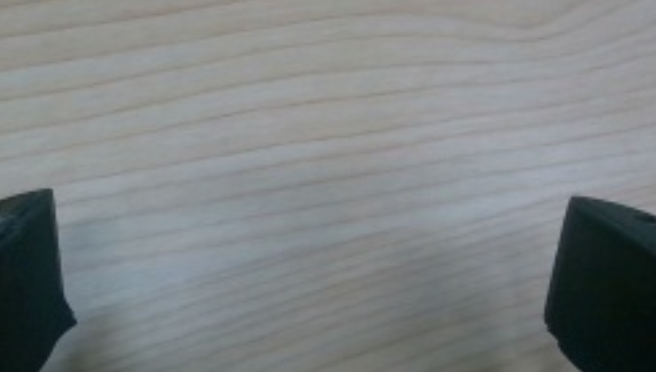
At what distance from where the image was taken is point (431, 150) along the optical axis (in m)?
0.135

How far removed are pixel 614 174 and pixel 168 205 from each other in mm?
100

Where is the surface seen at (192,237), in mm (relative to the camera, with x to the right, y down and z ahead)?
(-28, 11, 116)

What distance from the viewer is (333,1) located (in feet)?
0.511

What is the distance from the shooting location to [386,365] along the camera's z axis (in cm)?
10.9

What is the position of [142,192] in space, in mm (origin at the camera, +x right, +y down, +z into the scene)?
(-40, 1, 120)

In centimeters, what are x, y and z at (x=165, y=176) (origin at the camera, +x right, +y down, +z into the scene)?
(-3.5, -0.2, 12.2)

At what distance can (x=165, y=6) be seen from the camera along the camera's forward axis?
0.147m

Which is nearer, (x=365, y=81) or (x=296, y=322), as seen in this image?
(x=296, y=322)

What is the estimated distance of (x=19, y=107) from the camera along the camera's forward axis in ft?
0.413

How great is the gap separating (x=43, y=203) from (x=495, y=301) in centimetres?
8.6

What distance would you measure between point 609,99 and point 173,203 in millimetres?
108

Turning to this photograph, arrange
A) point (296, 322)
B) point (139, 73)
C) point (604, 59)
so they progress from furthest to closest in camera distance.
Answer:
point (604, 59) → point (139, 73) → point (296, 322)

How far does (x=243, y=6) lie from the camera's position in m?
0.151

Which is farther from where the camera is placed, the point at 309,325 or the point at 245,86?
the point at 245,86

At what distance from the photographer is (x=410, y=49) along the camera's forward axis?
15.0cm

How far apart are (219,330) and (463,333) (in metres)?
0.047

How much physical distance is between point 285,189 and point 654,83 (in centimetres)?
9.8

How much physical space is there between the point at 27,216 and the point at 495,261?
90 mm

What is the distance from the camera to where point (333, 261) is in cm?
11.8

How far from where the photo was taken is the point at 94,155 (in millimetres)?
122

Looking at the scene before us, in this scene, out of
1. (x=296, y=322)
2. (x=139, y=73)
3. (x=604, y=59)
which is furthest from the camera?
(x=604, y=59)

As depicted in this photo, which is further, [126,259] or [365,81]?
[365,81]
